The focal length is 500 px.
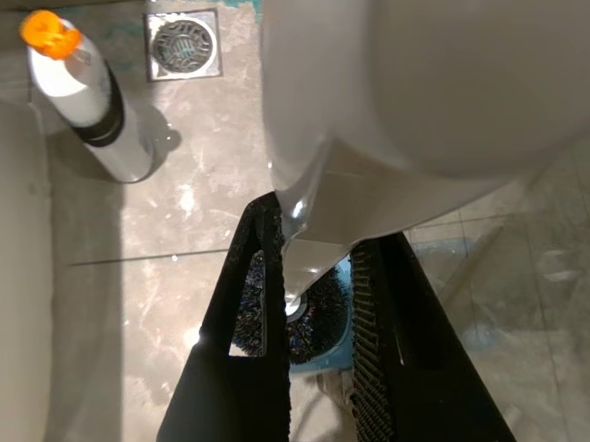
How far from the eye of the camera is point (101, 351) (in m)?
0.595

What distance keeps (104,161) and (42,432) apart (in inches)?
12.93

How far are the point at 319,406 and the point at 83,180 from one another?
41.1 cm

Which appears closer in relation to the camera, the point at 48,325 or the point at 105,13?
the point at 48,325

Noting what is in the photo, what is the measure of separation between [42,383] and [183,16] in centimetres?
51.6

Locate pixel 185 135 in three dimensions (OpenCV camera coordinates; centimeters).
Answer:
(-14.7, -11.3, 65.9)

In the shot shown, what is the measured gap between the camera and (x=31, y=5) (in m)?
0.680

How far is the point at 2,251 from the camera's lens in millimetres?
503

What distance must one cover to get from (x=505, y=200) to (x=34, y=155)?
60.1 centimetres

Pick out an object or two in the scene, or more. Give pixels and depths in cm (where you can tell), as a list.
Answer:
- floor drain (181, 43): 69.1 cm
- orange cap (51, 35): 38.2 cm
- pale handle (312, 212)
- bristles (315, 321)

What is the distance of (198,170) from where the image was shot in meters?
0.649

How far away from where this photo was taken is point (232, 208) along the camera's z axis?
638 millimetres

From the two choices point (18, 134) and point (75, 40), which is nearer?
point (75, 40)

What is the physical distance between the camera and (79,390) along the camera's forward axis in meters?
0.584

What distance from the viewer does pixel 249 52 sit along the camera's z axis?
2.274ft

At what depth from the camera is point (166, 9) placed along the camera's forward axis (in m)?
0.701

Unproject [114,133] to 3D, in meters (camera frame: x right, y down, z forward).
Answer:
(-0.185, -0.089, 0.500)

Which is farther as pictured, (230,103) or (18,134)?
(230,103)
